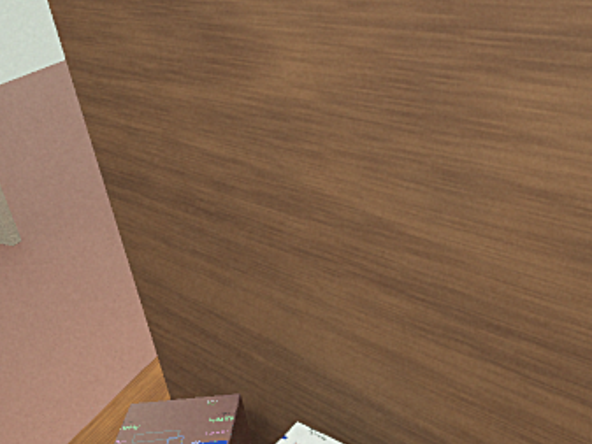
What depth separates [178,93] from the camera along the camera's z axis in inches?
20.49

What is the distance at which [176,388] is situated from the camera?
781 millimetres

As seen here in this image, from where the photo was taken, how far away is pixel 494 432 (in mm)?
441

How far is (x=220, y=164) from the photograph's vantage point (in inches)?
20.60

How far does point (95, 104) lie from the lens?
0.62 metres

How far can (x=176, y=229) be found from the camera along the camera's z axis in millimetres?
617

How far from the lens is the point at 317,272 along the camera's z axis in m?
0.50
